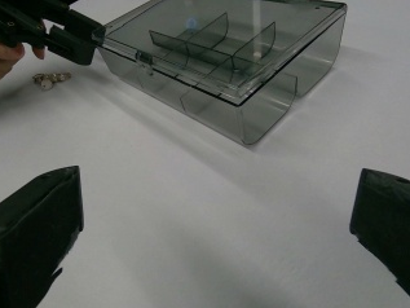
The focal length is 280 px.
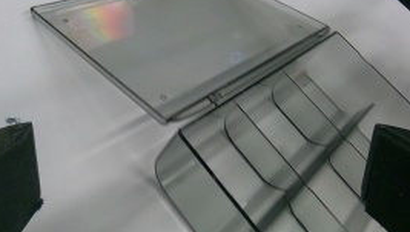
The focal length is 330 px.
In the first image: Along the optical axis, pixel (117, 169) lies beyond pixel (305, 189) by 4.3 cm.
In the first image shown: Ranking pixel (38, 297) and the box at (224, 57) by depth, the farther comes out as the box at (224, 57).
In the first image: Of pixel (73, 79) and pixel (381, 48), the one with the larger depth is pixel (73, 79).
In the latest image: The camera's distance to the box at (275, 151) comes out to 23.3 cm.
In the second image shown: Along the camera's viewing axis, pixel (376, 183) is 8.6 cm out.
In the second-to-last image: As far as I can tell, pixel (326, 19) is 20.6 cm from the camera.
